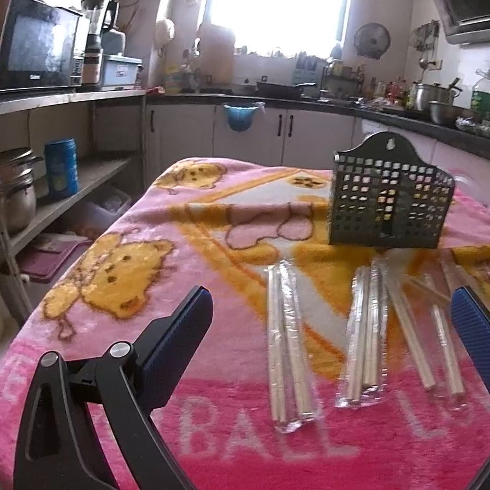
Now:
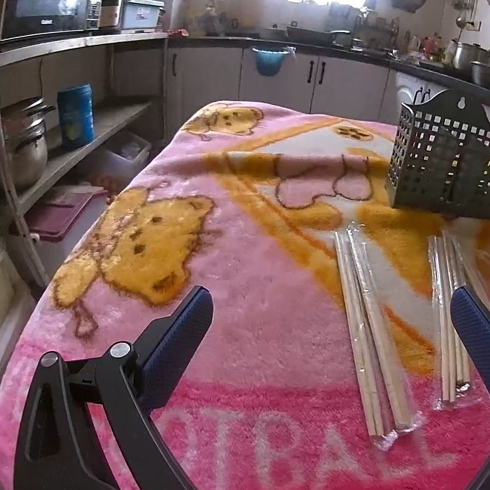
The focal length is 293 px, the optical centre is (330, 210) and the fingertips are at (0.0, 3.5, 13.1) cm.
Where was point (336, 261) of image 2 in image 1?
[266, 288]
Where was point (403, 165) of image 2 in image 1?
[333, 206]
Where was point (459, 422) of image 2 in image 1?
[361, 420]
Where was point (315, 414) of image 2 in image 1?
[230, 401]
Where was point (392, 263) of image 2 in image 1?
[318, 290]
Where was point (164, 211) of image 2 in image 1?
[133, 252]
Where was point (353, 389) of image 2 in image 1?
[265, 385]
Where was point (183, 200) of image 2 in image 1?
[149, 243]
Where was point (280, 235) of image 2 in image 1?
[224, 270]
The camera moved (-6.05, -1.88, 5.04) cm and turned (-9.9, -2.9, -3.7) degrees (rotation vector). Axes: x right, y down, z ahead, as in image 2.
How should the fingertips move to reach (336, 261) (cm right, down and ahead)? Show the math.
Same point in image 1: (266, 288)
Lens distortion: small
Without the rotation = (266, 288) rotated by (9.9, 2.9, 3.7) degrees = (280, 232)
Shift in x = 280 - 336 = -56 px
Pixels from centre = 280 - 330 = -50 px
Depth = (focal length · move right - pixels from centre · move ahead) / shift = (293 · (-6.05) - (-50) · 5.04) / (-56) = (-1772.65 - (-252)) / (-56) = -1520.65 / (-56) = 27.2 cm
Right of the camera = (x - centre x) · depth / focal length = (336 - 330) · 27.2 / 293 = 0.6 cm
Down from the camera = (y - centre y) · depth / focal length = (261 - 210) · 27.2 / 293 = 4.7 cm
From the fingertips = (right, down, depth) - fingertips = (0.6, 4.7, 27.2) - (0.0, 3.5, 13.1) = (0.6, 1.2, 14.1) cm
Between the fingers? no
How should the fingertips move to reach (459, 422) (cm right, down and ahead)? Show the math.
Same point in image 1: (361, 420)
Lens distortion: too large to triangulate
Depth ≈ 13.9 cm
Right of the camera ≈ 8.4 cm
Down from the camera ≈ 13.8 cm
From the fingertips = (right, down, depth) - fingertips = (8.4, 13.8, 13.9) - (0.0, 3.5, 13.1) = (8.4, 10.3, 0.8) cm
Between the fingers? no
